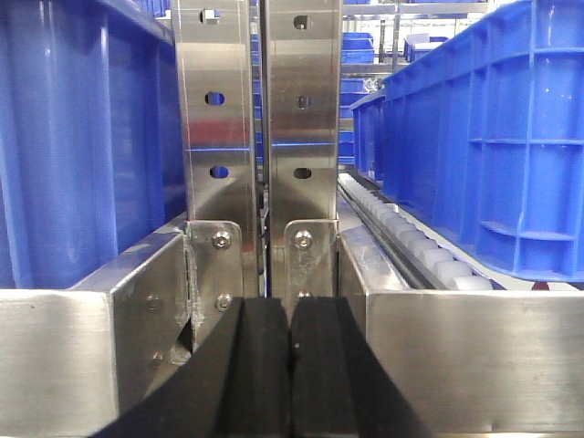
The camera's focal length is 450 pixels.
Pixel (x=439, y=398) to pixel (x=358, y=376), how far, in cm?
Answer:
15.0
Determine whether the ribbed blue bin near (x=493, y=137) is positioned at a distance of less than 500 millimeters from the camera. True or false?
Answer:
True.
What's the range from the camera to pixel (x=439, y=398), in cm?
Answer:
20.3
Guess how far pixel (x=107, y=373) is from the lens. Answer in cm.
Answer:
19.5
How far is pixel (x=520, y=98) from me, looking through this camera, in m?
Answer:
0.245
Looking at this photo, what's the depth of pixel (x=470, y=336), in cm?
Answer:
20.3
